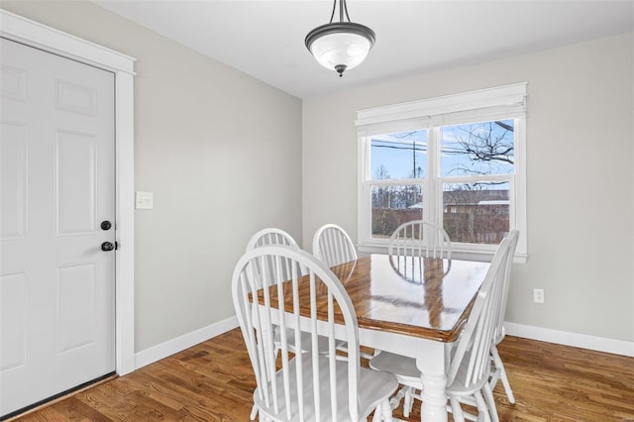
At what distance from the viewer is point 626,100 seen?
264 cm

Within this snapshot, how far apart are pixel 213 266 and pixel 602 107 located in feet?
11.3

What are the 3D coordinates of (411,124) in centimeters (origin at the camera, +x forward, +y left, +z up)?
(354, -97, 89)

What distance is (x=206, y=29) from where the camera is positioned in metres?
2.55

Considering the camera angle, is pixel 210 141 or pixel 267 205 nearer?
pixel 210 141

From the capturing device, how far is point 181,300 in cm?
279

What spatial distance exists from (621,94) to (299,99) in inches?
119

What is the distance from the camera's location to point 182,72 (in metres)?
2.79

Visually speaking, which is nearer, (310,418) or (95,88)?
(310,418)

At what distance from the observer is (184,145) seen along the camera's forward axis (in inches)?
110

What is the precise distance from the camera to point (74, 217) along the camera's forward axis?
213cm

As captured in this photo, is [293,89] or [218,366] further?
[293,89]

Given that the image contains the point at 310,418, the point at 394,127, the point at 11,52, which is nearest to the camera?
the point at 310,418

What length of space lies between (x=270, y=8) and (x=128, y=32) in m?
1.03

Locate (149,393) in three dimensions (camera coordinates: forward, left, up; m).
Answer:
(2.11, 1.02, -1.12)

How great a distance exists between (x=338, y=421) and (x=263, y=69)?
120 inches

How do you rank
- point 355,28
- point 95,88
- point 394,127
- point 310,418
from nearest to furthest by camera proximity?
point 310,418, point 355,28, point 95,88, point 394,127

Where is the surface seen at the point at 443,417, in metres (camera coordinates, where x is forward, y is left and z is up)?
(1.17, -0.43, -0.70)

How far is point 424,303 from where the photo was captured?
4.69 feet

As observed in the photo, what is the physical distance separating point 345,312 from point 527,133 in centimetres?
279

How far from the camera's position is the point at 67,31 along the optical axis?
2.08 meters

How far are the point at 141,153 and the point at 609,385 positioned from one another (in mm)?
3480

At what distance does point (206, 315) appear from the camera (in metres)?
3.01
